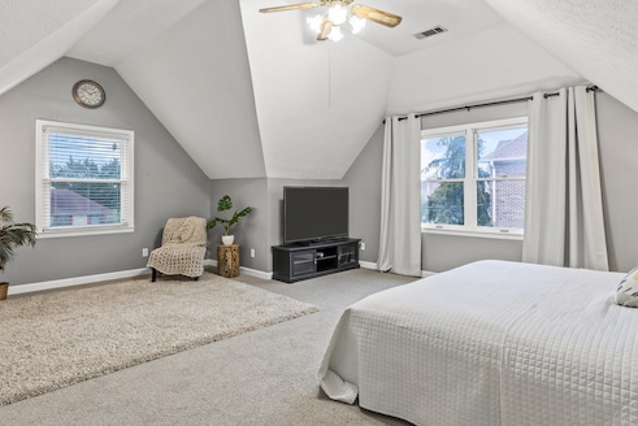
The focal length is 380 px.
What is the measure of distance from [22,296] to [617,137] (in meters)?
6.36

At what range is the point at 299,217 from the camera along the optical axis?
5254 mm

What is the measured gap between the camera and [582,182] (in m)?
3.75

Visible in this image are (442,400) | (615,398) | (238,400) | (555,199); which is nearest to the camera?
(615,398)

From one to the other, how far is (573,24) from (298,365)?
2420 millimetres

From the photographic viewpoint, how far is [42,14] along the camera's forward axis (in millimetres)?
2253

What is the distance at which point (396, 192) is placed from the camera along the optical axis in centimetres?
526

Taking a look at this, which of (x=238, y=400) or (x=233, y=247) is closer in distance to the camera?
(x=238, y=400)

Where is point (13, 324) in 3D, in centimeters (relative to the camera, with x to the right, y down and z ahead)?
(-261, 94, 337)

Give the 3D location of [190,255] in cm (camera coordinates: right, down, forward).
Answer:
(-162, 52, 488)

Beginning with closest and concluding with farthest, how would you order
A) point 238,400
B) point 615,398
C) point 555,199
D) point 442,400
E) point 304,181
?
point 615,398, point 442,400, point 238,400, point 555,199, point 304,181

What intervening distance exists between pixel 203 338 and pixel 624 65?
3.12 metres

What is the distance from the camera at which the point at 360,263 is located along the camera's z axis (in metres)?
5.92

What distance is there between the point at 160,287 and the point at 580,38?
4550 mm

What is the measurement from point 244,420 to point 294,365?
2.10 ft

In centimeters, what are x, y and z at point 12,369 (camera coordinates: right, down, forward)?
(-196, 100, 254)

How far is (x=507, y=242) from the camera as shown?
14.6 feet

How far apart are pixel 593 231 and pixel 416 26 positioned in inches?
108

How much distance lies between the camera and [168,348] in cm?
286

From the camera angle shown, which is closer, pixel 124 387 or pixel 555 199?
pixel 124 387

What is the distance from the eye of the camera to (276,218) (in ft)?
17.2

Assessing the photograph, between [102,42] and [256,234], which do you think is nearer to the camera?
[102,42]

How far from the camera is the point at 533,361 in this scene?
1.54 m
